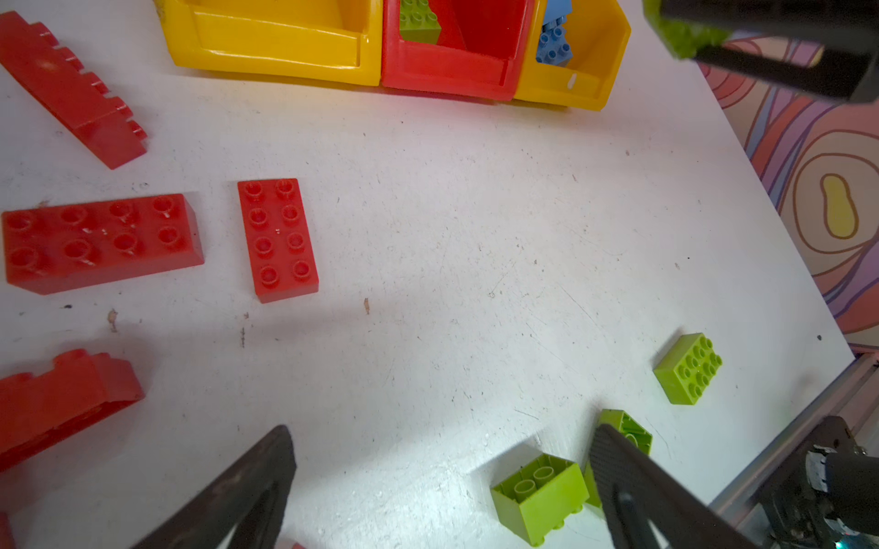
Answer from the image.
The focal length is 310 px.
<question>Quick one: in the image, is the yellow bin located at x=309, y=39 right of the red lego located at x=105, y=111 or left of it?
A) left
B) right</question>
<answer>B)</answer>
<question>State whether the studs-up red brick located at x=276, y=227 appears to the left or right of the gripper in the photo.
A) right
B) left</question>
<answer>B)</answer>
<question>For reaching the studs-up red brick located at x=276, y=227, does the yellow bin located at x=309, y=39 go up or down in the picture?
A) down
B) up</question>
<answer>A)</answer>
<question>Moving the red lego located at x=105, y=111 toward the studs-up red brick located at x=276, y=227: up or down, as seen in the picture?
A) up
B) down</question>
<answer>B)</answer>
